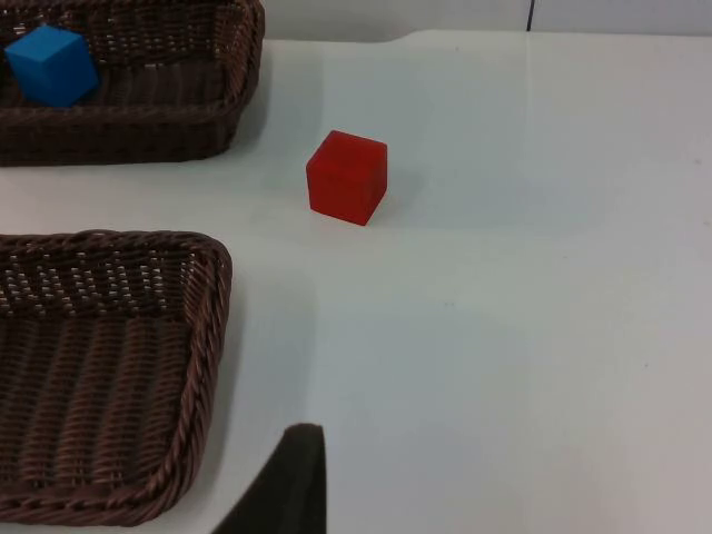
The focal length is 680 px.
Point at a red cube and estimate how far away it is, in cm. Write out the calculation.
Location: (346, 177)
Opposite edges: (335, 217), (358, 136)
Span in pixels = sqrt((358 - 335)**2 + (217 - 136)**2) = 84 px
True span ~ 6.6 cm
Distance from the camera = focal length * true span / span in pixels = 680 * 6.6 / 84 = 53.4 cm
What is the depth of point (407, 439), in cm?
41.8
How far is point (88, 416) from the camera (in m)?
0.427
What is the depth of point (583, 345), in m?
0.459
